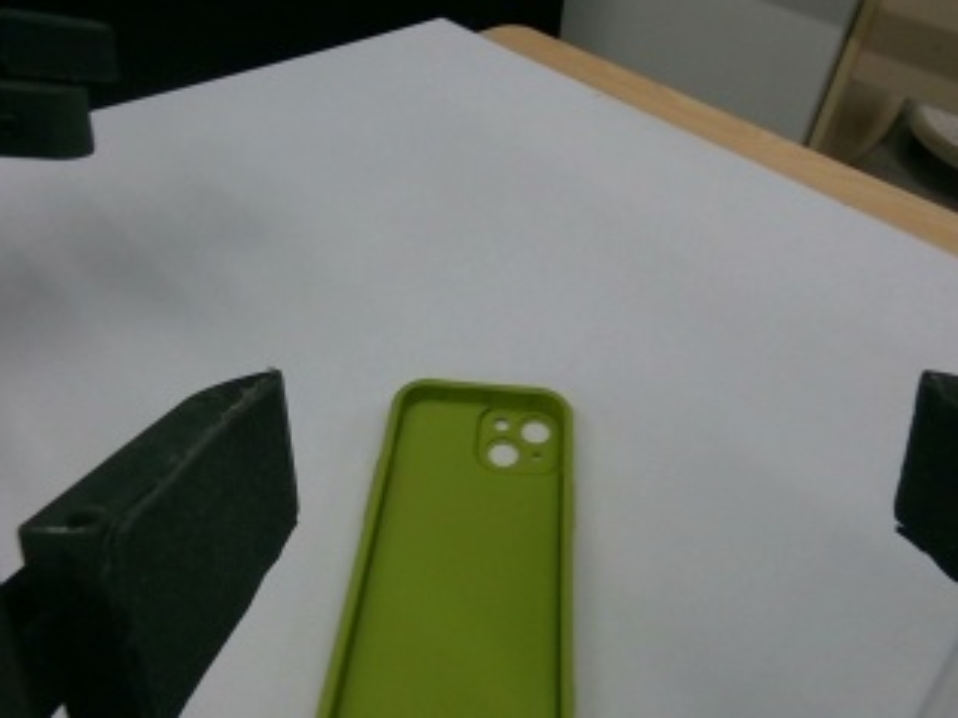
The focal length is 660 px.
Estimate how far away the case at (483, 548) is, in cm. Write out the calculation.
Actual size ≈ 7.6 cm
Endpoints: (359, 548), (571, 548)
Apparent size = 571 − 359 = 212 px
Distance = focal length × actual size / apparent size = 660 × 7.6 / 212 = 23.7 cm
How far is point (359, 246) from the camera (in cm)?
36.5
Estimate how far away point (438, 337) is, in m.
0.319
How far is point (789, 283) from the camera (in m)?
0.370
